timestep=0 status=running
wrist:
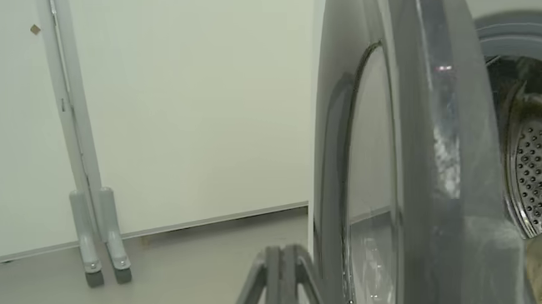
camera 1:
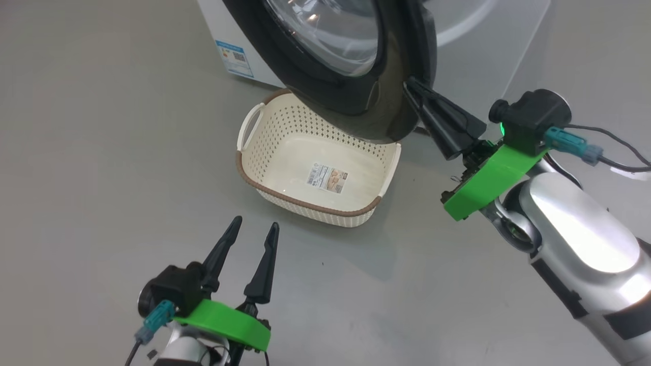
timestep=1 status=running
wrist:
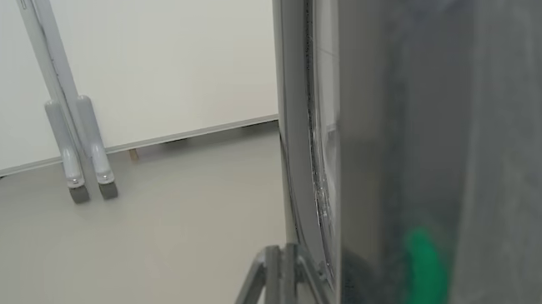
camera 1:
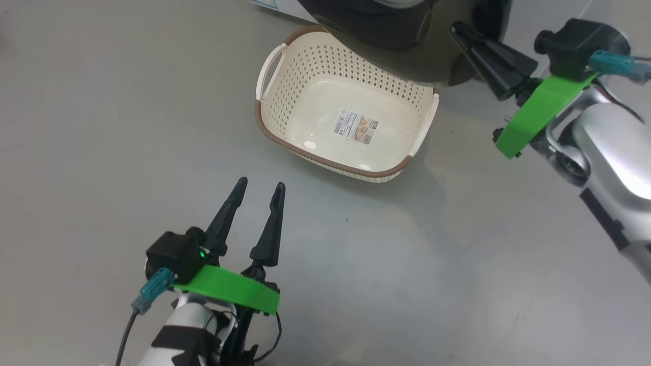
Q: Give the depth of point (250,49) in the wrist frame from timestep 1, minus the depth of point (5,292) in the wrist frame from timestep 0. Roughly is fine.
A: 1 foot.
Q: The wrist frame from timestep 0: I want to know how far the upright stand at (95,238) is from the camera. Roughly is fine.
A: ~4 feet.
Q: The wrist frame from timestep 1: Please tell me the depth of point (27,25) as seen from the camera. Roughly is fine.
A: ~4 feet.
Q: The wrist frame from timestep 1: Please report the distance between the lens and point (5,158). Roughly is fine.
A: ~4 feet.
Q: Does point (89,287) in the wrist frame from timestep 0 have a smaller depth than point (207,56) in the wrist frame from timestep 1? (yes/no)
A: Yes.
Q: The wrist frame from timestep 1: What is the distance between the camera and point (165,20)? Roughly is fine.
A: ~4 feet.
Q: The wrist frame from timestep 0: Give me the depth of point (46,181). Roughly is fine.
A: ~4 feet.
